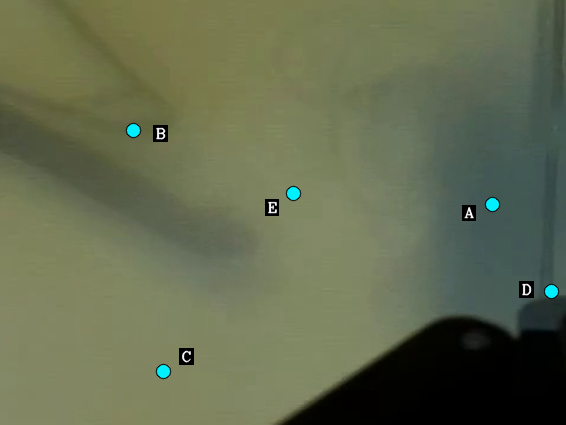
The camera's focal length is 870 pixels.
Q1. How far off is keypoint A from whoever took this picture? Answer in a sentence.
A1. Keypoint A has a depth from the camera of 66.9 cm.

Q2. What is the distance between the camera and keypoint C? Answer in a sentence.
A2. In camera coordinates, keypoint C has a depth of 63.6 cm.

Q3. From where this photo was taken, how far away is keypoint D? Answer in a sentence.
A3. From where the picture was taken, keypoint D is about 67.1 cm away.

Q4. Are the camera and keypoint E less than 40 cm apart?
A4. no

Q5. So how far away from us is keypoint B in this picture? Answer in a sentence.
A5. The image puts keypoint B at a depth of 64.4 cm.

